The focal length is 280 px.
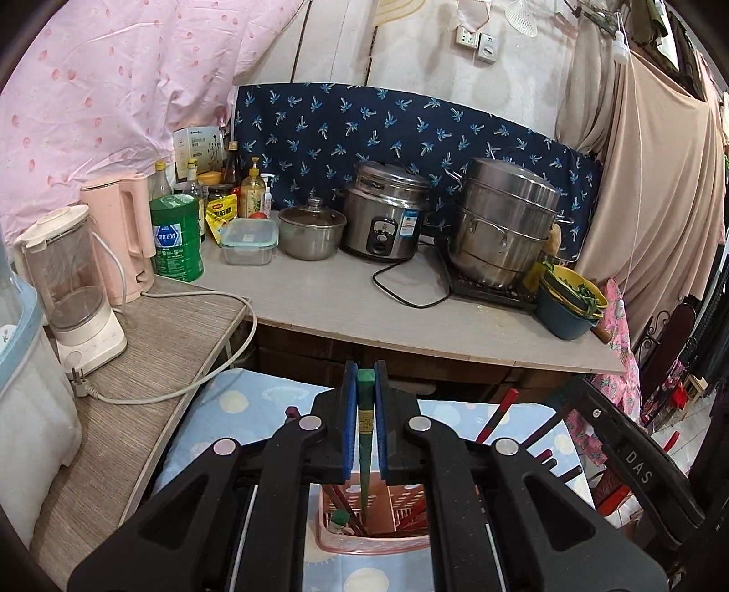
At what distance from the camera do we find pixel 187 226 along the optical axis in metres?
0.485

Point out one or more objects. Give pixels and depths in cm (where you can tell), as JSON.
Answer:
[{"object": "green chopstick", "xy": [363, 437], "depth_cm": 11.3}, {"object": "pink basket", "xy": [373, 542]}]

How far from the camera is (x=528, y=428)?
414 millimetres

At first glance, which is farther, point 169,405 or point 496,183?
point 496,183

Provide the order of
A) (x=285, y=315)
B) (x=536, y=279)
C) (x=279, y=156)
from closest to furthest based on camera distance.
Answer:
(x=285, y=315) < (x=536, y=279) < (x=279, y=156)

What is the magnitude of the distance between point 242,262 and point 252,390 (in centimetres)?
35.5

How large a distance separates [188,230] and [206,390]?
0.330 m

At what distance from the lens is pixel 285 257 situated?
0.734 metres

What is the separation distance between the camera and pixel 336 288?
0.647 metres

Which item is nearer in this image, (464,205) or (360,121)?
(464,205)

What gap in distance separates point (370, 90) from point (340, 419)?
0.985m

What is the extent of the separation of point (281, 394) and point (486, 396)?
0.682m

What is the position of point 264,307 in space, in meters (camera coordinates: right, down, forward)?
(-0.203, 0.024, 0.539)

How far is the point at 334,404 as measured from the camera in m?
0.093

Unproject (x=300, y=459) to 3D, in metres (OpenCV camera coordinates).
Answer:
(-0.017, 0.042, 0.061)

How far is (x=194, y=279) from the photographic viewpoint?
559 millimetres

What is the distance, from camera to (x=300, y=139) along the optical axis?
87.6cm

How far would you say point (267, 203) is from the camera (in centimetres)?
87.4
